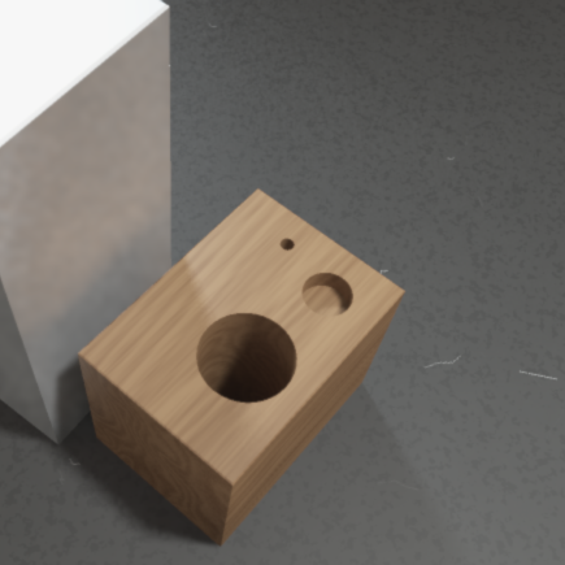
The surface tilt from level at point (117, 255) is 90 degrees.
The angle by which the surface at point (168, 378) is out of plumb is 90 degrees.
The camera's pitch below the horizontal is 57 degrees.
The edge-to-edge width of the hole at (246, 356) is 0.03m.
